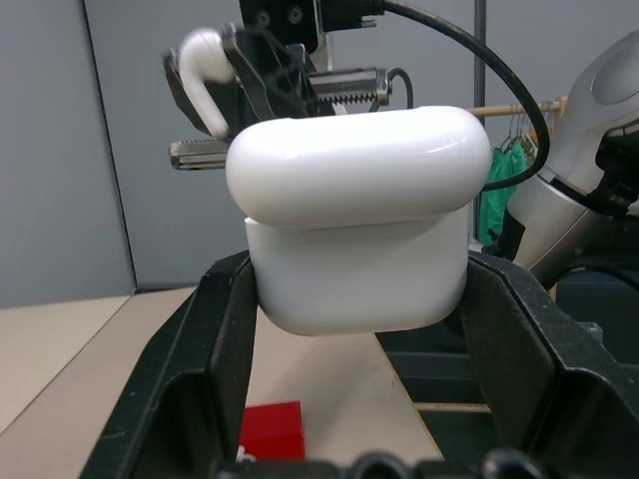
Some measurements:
I'm curious how wide the case is. Roughly is fine. Tell me briefly.
A gripper closing on the case needs an opening of about 48 millimeters.
Give me the range from the camera to the case. Roughly is fine. Tell me briefly.
The case is at a depth of 79 millimeters.
